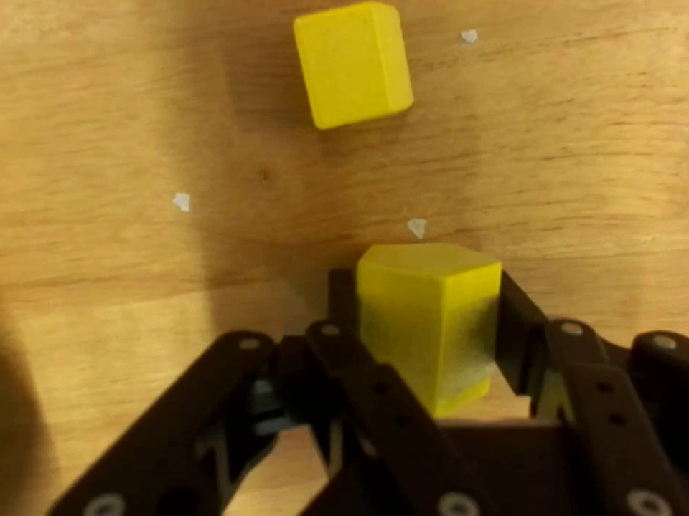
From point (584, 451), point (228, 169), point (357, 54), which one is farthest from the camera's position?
point (228, 169)

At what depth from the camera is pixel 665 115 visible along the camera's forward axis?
16.9 centimetres

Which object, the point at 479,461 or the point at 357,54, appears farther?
the point at 357,54

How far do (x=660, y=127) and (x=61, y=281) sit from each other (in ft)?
0.631

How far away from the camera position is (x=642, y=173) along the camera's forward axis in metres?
0.173

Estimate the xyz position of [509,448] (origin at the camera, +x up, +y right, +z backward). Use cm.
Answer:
(-3.2, 2.8, -9.0)

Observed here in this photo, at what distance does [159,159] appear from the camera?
152mm

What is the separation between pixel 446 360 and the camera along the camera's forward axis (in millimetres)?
140

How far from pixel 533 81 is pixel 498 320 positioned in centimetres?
7.3

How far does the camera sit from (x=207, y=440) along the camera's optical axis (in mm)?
90

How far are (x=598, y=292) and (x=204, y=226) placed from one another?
0.133m

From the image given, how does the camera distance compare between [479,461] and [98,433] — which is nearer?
[479,461]

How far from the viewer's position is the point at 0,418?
16.6 cm

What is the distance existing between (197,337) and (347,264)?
53 millimetres

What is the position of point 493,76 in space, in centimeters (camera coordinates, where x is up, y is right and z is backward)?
(5.4, 4.4, -15.8)

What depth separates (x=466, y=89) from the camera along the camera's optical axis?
0.520ft

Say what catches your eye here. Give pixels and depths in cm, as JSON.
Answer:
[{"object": "yellow cube", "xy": [347, 67], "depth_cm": 13.4}]

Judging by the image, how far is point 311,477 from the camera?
0.187 meters
